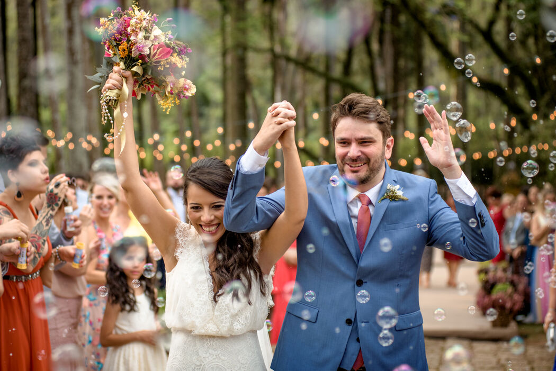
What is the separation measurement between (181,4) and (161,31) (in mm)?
15908

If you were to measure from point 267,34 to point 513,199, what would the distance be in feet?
39.4

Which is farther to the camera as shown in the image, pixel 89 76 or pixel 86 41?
pixel 86 41

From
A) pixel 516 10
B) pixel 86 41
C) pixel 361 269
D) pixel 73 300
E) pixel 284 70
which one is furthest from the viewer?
pixel 284 70

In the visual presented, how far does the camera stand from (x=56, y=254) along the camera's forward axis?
4473mm

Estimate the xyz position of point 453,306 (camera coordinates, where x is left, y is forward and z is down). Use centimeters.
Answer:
(-299, 988, 206)

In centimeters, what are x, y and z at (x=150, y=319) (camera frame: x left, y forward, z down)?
(98, 445, 103)

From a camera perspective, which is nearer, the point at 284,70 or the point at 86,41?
the point at 86,41

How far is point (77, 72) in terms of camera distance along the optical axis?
500 inches

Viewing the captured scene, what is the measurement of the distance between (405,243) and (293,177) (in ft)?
2.01

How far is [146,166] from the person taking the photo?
1073 inches

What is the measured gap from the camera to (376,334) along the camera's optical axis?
260cm

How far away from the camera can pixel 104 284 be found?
5051mm

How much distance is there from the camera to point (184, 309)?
2.86 m

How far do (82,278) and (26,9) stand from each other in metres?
7.09

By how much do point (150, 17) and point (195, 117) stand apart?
15988 mm

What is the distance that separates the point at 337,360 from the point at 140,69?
5.54 feet

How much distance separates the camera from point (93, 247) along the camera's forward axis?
5.20m

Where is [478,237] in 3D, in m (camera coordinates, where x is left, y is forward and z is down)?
(-0.89, 2.59, 0.23)

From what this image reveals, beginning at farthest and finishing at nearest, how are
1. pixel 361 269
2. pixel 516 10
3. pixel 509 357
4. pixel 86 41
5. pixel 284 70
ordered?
1. pixel 284 70
2. pixel 86 41
3. pixel 516 10
4. pixel 509 357
5. pixel 361 269

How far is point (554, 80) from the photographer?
1073 centimetres

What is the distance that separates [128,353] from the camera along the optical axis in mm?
4238

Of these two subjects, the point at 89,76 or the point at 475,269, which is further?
the point at 475,269
